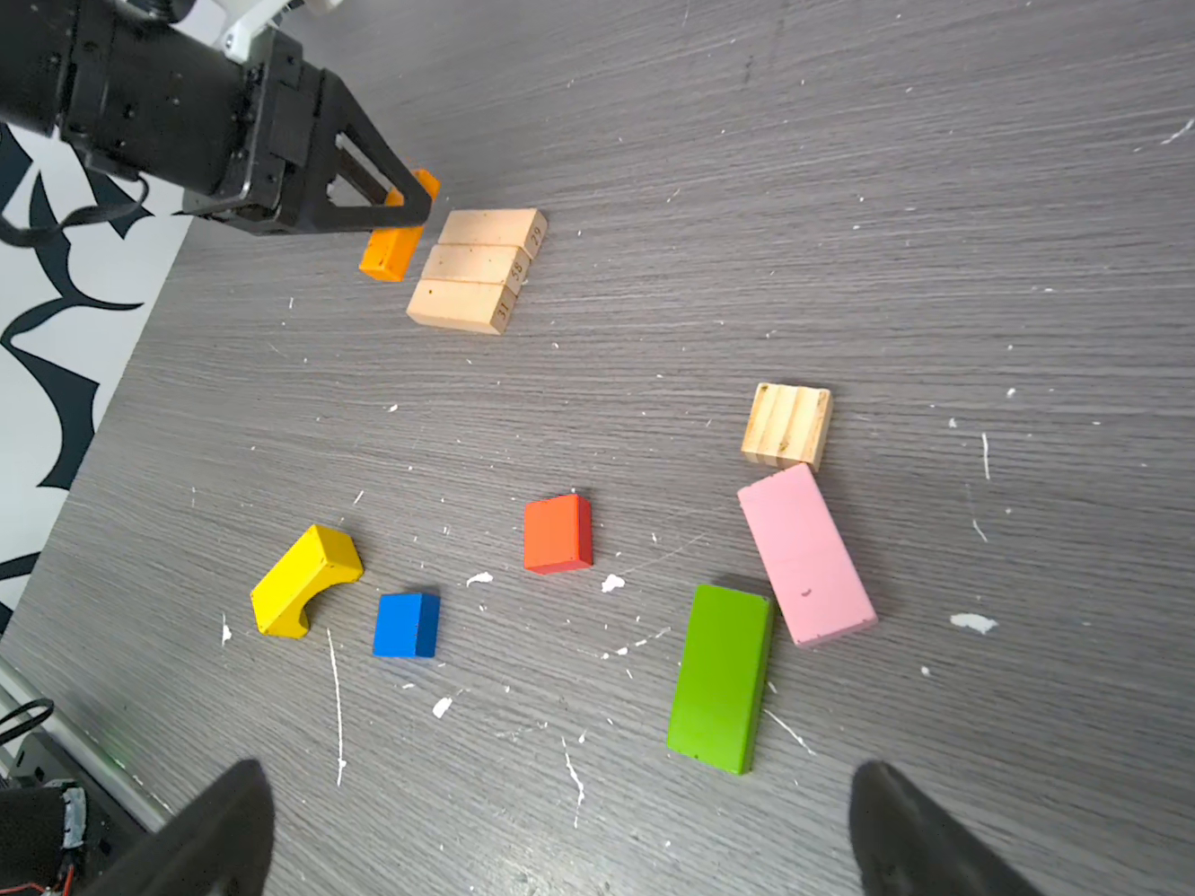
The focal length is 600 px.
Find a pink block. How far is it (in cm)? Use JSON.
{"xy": [805, 568], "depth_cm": 22.4}
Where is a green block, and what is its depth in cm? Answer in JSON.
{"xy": [720, 676], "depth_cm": 22.5}
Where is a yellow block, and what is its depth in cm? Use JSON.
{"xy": [304, 580], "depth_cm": 33.4}
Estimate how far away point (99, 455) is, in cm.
58.1
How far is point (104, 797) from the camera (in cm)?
39.3
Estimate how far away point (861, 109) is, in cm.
29.3
